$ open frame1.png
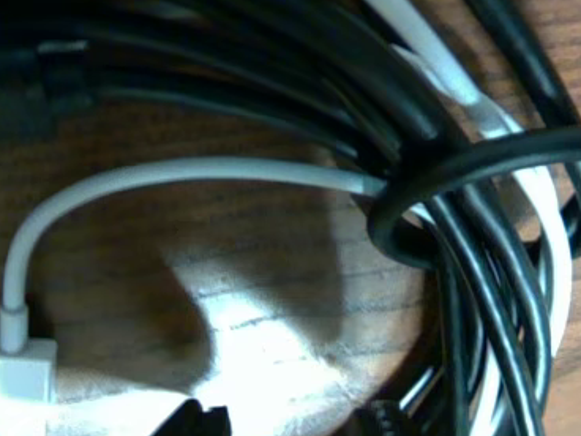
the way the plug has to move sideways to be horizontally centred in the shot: right.
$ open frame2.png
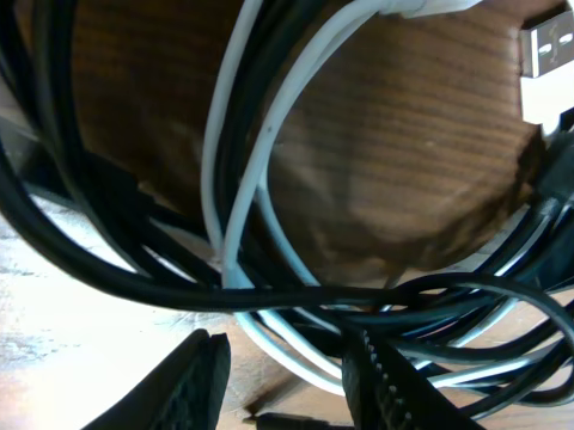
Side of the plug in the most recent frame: right.
